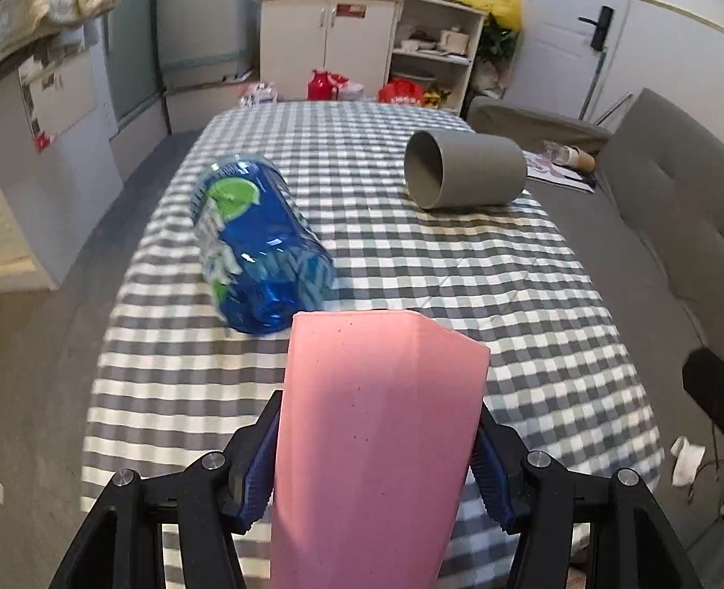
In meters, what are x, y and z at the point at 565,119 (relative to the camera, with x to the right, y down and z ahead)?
(0.692, -0.621, 0.847)

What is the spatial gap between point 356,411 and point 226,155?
1.139 feet

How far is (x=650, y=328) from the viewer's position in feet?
1.612

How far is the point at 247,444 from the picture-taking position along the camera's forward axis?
0.262 ft

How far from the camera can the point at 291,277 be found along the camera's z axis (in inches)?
6.37

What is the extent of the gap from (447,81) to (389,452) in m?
2.206

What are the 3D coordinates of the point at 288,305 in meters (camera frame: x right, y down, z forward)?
(-0.040, 0.006, 0.173)

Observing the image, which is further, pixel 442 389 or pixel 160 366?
pixel 160 366

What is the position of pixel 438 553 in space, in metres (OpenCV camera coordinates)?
(0.021, 0.072, 0.068)

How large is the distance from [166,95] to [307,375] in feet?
6.730

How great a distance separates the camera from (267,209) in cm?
16.3

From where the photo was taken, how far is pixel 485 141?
0.812ft

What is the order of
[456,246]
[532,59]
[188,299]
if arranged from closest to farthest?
[188,299]
[456,246]
[532,59]

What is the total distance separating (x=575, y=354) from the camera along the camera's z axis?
0.636 feet

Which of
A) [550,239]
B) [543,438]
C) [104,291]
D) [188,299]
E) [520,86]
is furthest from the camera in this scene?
[520,86]

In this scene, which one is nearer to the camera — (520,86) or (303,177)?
(303,177)

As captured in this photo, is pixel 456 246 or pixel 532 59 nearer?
pixel 456 246

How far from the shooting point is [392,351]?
0.079m

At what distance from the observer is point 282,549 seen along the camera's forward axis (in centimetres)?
6.8

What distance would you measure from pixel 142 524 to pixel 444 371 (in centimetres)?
8.8

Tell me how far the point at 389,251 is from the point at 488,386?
12.0 centimetres

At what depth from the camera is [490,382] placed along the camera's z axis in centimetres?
17.9

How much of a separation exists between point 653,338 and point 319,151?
71.8 cm
